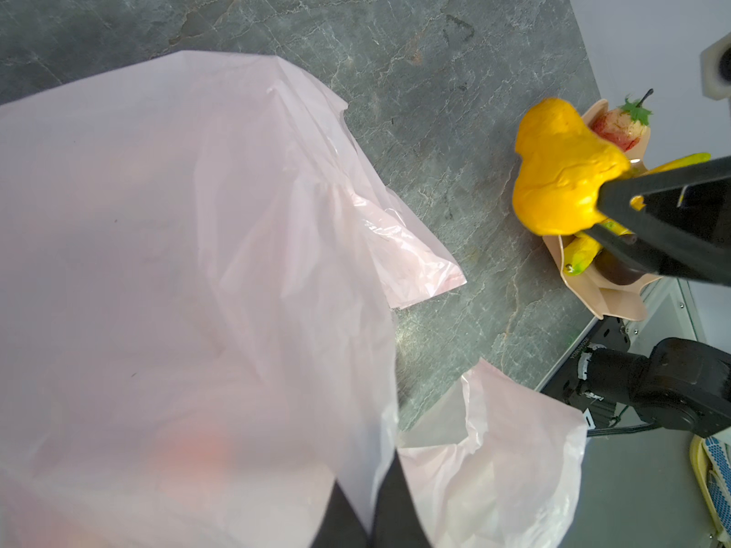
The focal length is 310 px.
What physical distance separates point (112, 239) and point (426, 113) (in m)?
0.309

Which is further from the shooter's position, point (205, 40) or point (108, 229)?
point (205, 40)

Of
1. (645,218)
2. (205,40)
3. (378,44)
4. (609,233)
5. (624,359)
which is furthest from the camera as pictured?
(624,359)

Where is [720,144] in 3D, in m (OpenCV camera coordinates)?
(0.516, -0.176, 0.447)

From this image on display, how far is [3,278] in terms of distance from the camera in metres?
0.193

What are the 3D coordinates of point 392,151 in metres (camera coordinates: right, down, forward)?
(0.028, -0.119, 0.318)

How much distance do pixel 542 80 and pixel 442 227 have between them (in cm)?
26.1

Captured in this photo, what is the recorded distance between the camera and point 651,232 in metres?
0.169

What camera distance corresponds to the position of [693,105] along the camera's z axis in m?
0.439

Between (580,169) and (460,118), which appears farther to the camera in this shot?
(460,118)

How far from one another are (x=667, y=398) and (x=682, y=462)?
0.381m

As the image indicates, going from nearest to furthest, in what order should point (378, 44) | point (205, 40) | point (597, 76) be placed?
point (205, 40) < point (378, 44) < point (597, 76)

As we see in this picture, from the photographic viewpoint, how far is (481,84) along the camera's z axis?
0.371 m

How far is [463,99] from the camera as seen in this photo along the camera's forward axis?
1.178 feet

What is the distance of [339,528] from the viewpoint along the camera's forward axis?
61mm

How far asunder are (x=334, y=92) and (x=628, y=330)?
54.6 cm

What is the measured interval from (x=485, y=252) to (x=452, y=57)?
0.214m

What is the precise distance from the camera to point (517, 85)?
1.301ft

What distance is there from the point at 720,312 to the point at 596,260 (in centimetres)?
37.5

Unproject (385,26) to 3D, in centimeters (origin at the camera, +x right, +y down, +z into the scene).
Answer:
(2.1, -24.0, 31.7)

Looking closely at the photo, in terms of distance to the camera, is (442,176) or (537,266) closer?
(442,176)

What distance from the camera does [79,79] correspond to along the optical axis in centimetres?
21.5

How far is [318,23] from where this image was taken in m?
0.287
